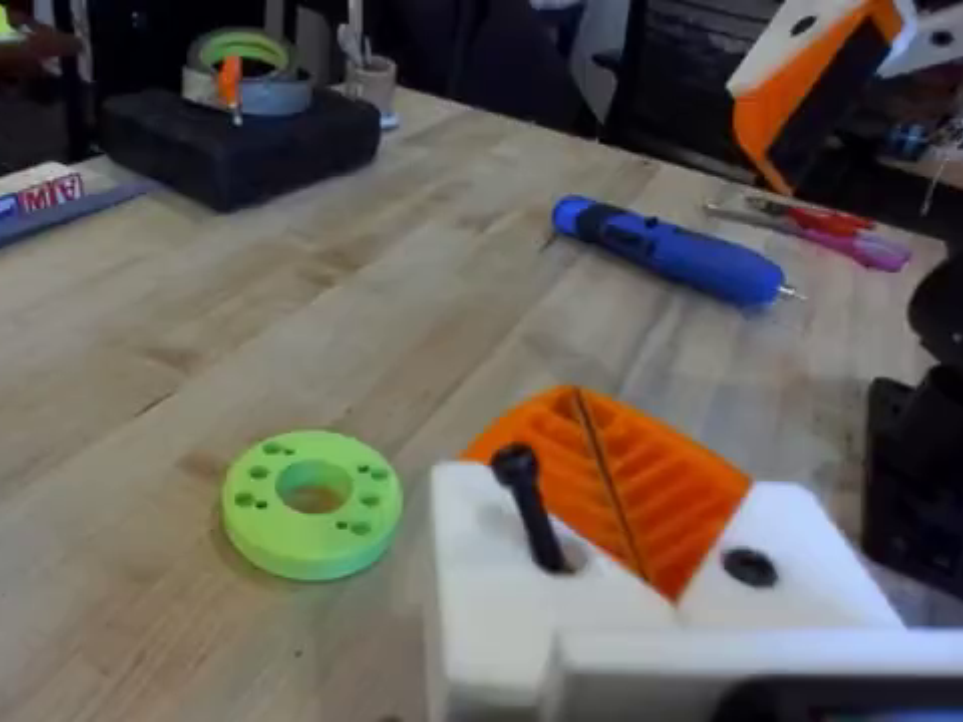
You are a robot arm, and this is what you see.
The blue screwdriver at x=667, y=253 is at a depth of 633 millimeters.
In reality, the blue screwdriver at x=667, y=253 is 45 millimeters wide.
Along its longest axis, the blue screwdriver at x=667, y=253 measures 208 millimeters.
